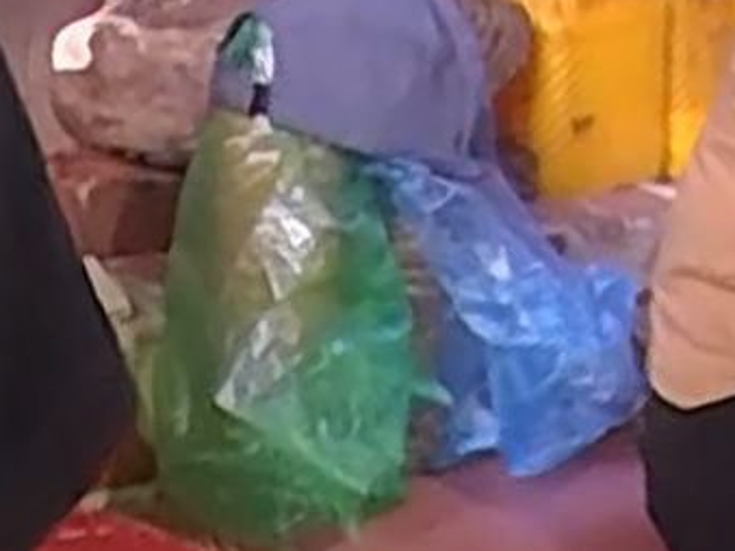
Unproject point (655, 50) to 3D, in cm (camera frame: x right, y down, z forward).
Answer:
(24.8, -19.3, 144.2)

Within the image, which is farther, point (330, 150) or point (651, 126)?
point (651, 126)

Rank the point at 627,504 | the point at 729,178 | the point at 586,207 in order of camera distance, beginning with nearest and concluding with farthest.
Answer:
the point at 729,178
the point at 627,504
the point at 586,207

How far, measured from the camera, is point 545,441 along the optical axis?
1.097 metres

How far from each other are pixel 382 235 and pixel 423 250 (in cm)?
3.5

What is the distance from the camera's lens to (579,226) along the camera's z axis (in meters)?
1.321

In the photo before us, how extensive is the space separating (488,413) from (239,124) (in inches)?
11.13

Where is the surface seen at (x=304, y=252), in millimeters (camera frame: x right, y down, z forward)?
(-35, -13, 968)

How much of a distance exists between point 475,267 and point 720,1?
51.5 centimetres

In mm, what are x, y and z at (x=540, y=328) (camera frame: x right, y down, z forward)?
(106, 33, 1032)

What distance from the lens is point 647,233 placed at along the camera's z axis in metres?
1.392

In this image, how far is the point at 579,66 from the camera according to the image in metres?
1.376

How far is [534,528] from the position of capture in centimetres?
108.8

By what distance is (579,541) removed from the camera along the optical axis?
107.0cm

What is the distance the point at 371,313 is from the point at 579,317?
141 mm

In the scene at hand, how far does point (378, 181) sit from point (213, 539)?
0.240 m

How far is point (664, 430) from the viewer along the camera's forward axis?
1015 mm

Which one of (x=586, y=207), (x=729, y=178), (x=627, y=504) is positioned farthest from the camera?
(x=586, y=207)

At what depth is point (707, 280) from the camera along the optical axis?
99.4cm

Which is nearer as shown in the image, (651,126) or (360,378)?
(360,378)

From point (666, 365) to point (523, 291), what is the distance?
9.9cm

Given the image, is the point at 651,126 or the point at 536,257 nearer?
the point at 536,257

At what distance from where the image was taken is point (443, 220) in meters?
1.021
